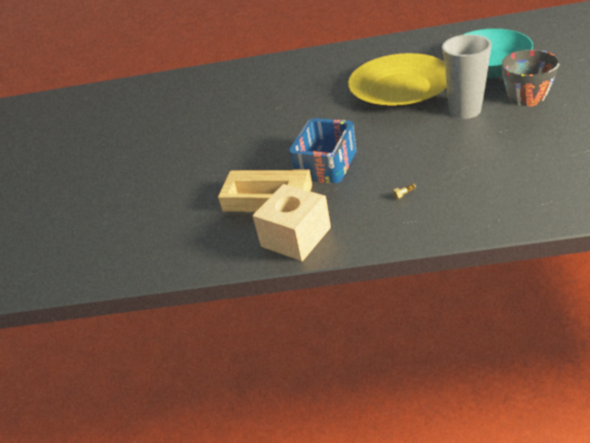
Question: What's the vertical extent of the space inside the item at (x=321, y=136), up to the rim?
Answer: 3.9 centimetres

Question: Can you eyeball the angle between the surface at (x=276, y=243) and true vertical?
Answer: 0 degrees

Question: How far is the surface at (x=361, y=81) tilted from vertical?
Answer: 61 degrees

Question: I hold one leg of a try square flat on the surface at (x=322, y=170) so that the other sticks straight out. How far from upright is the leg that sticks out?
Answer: 90 degrees

